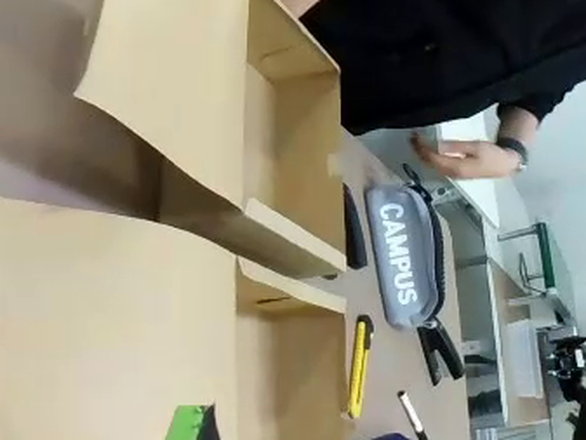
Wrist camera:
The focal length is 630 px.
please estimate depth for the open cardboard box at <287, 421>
Depth: 59.4 centimeters.
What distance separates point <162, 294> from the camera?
Around 37.5 centimeters.
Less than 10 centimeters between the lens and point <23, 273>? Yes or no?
No.
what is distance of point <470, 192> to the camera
The depth is 161.7 centimeters.
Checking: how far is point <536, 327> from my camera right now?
226.7 centimeters or so.
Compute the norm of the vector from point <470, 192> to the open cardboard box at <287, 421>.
Estimated: 115.9 centimeters.
